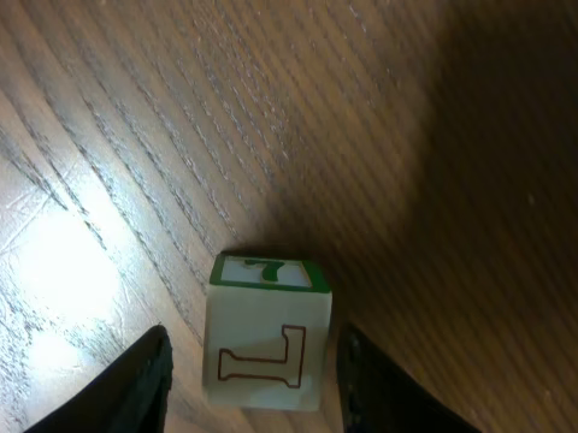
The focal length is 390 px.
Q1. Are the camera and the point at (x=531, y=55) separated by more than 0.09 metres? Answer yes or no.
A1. yes

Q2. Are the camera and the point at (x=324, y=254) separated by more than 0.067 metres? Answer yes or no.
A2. yes

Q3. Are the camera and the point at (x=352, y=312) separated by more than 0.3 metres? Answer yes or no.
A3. no

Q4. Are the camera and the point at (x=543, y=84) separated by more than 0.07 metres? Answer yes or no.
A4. yes

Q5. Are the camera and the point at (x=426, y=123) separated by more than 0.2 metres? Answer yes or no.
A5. no

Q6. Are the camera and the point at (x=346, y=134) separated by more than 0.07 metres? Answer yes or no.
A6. yes

